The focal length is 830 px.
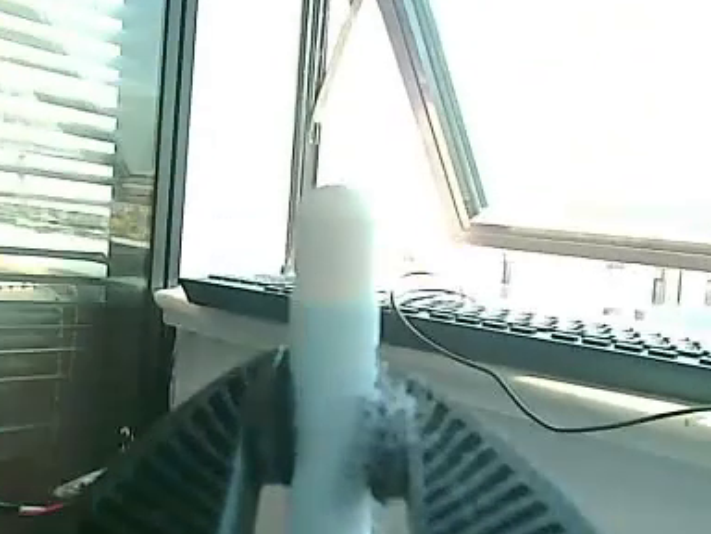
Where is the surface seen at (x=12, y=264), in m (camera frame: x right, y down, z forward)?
(-0.311, -0.003, 0.769)

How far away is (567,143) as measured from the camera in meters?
0.99

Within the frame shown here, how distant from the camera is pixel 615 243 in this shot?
975 mm

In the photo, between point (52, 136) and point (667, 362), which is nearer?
point (667, 362)

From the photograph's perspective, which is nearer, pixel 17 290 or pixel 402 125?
pixel 17 290

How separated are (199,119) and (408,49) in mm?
300

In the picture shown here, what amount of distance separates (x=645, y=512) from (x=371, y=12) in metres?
0.73

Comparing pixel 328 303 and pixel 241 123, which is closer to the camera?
pixel 328 303

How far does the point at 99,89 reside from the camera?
820mm

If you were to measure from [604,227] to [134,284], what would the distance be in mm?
542

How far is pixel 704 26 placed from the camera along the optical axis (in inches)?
33.54

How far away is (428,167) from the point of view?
1097 mm

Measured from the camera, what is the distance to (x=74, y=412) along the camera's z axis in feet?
2.66

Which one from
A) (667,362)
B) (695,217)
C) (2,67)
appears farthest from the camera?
(695,217)

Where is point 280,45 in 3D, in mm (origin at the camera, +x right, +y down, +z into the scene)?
(-88, -261, 971)

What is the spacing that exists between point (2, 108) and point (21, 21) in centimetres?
8.2

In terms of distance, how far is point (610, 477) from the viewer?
0.52 metres

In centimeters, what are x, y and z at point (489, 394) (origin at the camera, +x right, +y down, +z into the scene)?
(8.7, 8.2, 54.1)

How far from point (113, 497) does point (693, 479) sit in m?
0.46

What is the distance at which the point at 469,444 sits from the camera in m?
0.11

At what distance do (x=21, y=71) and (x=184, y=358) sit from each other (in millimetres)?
307

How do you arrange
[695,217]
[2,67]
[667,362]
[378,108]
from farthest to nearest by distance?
[378,108] → [695,217] → [2,67] → [667,362]

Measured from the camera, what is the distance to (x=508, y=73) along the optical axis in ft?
3.37
